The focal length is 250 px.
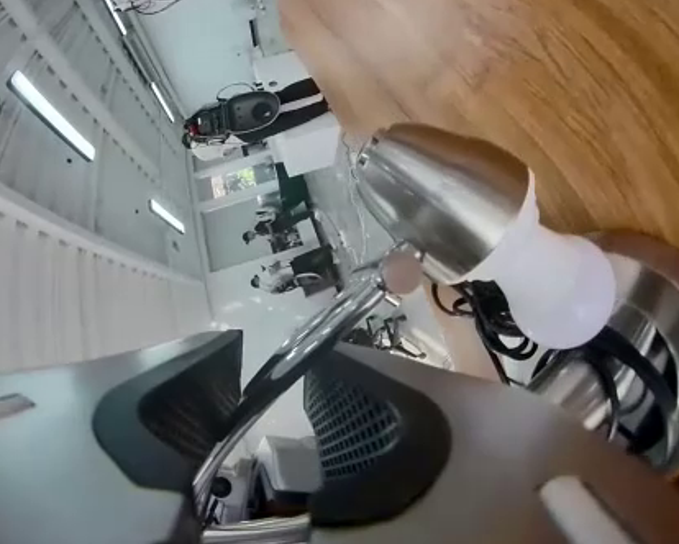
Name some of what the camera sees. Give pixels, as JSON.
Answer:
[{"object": "white bulb", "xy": [560, 285]}]

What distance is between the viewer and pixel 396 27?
16.9 centimetres

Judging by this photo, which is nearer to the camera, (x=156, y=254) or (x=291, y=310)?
(x=156, y=254)

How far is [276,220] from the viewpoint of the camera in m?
4.639

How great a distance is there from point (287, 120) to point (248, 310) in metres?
4.021

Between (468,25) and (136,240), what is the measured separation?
159.66 inches

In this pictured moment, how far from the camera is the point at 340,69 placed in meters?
0.301

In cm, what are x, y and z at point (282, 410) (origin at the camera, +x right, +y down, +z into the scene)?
(-95.7, 266.4, 451.1)

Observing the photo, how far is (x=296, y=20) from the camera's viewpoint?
33.2 cm

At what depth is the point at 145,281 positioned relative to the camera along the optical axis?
2.866 meters

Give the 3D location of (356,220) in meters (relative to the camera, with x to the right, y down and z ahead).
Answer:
(0.221, -0.622, 3.019)

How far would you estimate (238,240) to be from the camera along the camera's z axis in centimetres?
504.2

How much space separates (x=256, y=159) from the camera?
512.4cm

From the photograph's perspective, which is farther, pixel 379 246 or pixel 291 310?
pixel 291 310

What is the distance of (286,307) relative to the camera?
4968 millimetres

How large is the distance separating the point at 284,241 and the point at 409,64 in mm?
5168

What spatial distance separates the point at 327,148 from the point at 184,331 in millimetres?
3721

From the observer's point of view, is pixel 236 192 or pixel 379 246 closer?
pixel 379 246
